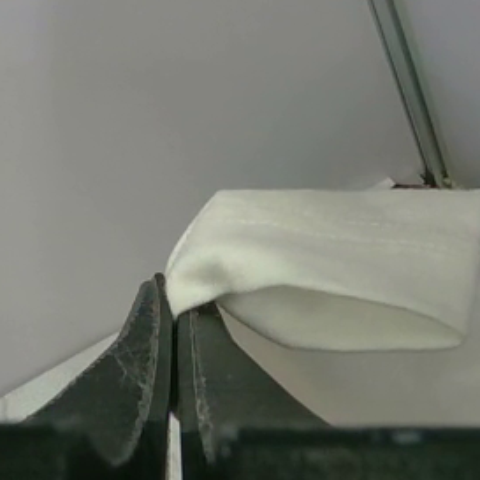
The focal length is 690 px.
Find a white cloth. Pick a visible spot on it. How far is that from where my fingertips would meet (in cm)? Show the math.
Where the fingertips would meet: at (175, 300), depth ≈ 14.9 cm
White cloth: at (341, 271), depth ≈ 13.0 cm
Forward = object depth - fingertip depth = 13.0 - 14.9 = -1.9 cm
Right of the fingertips ≈ 3.2 cm
Down from the fingertips ≈ -0.8 cm
Total distance = √(forward² + right² + down²) = √((-1.9)² + 3.2² + (-0.8)²) = 3.8 cm
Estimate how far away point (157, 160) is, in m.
0.826
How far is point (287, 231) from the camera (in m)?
0.136
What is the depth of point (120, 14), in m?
0.717
